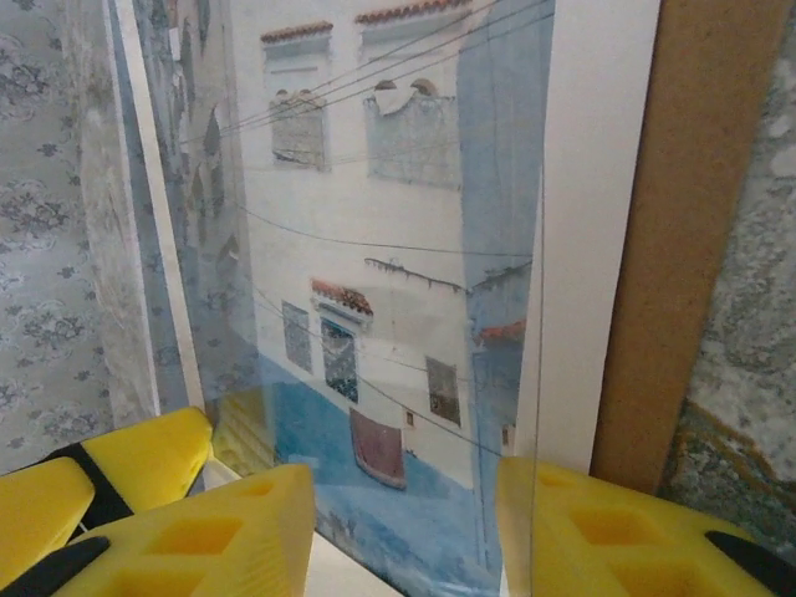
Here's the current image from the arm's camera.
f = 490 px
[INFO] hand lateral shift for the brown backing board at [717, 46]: Right: 0.039 m
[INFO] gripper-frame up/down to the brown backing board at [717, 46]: Up: 0.075 m
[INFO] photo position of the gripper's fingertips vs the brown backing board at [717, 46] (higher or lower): Lower
